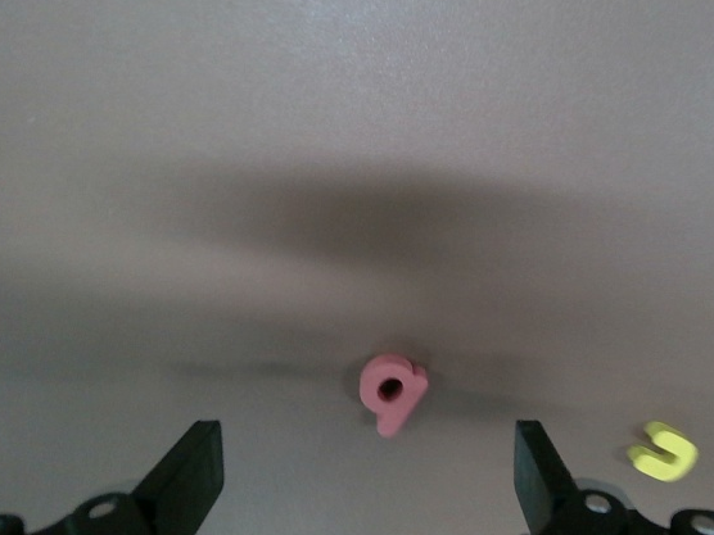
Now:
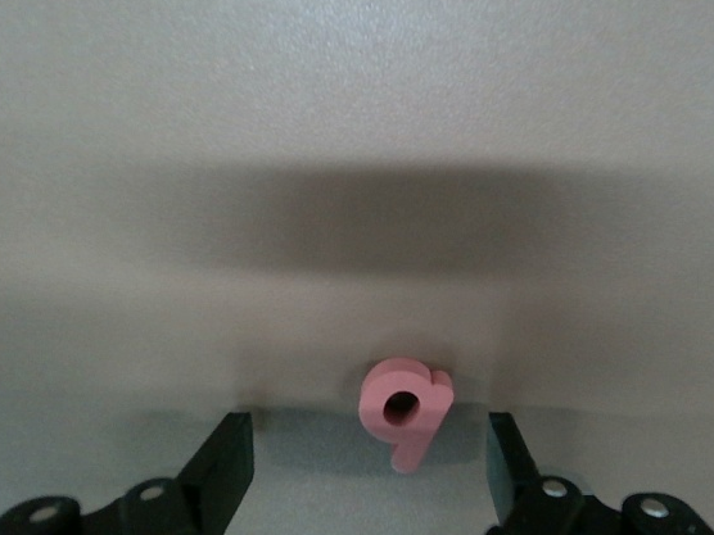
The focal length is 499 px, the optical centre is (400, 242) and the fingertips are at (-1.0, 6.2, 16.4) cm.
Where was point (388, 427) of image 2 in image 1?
[378, 403]
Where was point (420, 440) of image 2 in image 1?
[401, 413]
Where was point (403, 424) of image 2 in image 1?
[389, 401]
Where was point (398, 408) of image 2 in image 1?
[386, 390]
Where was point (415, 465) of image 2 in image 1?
[395, 430]
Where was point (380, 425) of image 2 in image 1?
[372, 401]
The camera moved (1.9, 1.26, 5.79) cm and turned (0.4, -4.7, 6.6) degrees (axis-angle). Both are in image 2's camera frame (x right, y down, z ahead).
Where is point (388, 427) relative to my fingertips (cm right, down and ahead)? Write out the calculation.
In image 1: (378, 403)
Lens distortion: small
With the camera's turn undone = (378, 403) rotated by (-0.4, 4.7, -6.6) degrees = (438, 406)
Shift in x = 438 − 388 = 50 px
Pixels from centre = 438 − 400 = 38 px
Depth = (focal length × move right − pixels from centre × move ahead) / shift = (499 × 1.9 − 38 × 5.79) / 50 = (948.1 − 220.02) / 50 = 728.08 / 50 = 14.6 cm
Right of the camera = (x − centre x) × depth / focal length = (388 − 400) × 14.6 / 499 = -0.4 cm
Down from the camera = (y − centre y) × depth / focal length = (427 − 242) × 14.6 / 499 = 5.4 cm
Offset = (right, down, depth) − fingertips = (-0.4, 5.4, 14.6) − (-1.0, 6.2, 16.4) = (0.6, -0.8, -1.8) cm
If I closed now, would that point be between the fingertips? yes
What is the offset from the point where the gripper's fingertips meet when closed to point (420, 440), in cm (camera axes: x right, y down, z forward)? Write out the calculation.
In image 1: (401, 413)
Lens distortion: small
With the camera's turn undone = (401, 413) rotated by (-0.4, 4.7, -6.6) degrees = (462, 414)
Shift in x = 462 − 420 = 42 px
Pixels from centre = 462 − 400 = 62 px
Depth = (focal length × move right − pixels from centre × move ahead) / shift = (499 × 1.9 − 62 × 5.79) / 42 = (948.1 − 358.98) / 42 = 589.12 / 42 = 14.0 cm
Right of the camera = (x − centre x) × depth / focal length = (420 − 400) × 14.0 / 499 = 0.6 cm
Down from the camera = (y − centre y) × depth / focal length = (440 − 242) × 14.0 / 499 = 5.6 cm
Offset = (right, down, depth) − fingertips = (0.6, 5.6, 14.0) − (-1.0, 6.2, 16.4) = (1.6, -0.6, -2.4) cm
If I closed now, would that point be between the fingertips? yes
